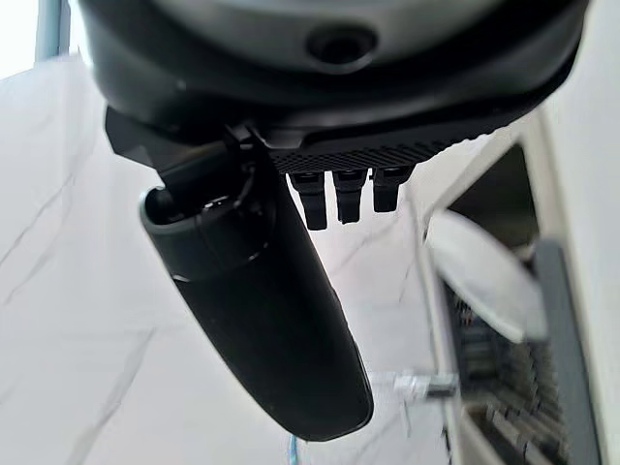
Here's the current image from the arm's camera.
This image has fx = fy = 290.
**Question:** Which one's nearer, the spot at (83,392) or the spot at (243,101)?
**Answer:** The spot at (243,101).

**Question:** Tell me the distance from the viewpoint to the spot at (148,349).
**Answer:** 23.8 inches.

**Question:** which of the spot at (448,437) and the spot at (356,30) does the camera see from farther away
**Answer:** The spot at (448,437).

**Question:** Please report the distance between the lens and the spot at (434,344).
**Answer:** 23.1 inches.

